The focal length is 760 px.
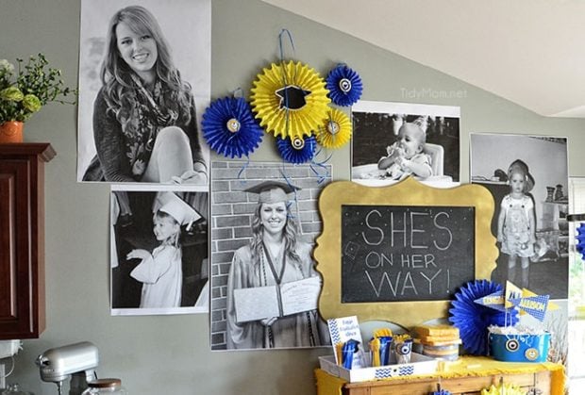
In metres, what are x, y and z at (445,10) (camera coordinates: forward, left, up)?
(3.46, -0.69, 0.84)

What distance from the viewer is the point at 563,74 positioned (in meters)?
3.84

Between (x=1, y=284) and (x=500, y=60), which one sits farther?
(x=500, y=60)

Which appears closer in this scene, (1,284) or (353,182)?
(1,284)

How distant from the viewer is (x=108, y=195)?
356 centimetres

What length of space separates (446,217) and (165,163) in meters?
1.51

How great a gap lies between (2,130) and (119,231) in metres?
0.71

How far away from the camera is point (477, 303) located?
400 cm

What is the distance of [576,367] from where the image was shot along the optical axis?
4398 mm

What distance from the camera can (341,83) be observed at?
3.84 meters

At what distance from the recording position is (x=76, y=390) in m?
3.27

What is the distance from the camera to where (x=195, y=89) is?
12.1ft

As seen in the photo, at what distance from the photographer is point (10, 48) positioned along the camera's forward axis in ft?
11.3

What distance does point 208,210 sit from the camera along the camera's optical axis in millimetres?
3684

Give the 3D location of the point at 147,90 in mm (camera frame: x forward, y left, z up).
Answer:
(3645, 690, 513)

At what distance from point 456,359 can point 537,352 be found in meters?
0.42

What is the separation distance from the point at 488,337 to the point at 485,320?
96 millimetres

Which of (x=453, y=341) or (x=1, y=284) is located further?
(x=453, y=341)

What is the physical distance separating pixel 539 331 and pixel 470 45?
4.89 feet

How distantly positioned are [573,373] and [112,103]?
116 inches

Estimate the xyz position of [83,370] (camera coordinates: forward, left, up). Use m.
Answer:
(3.27, 0.89, -0.74)
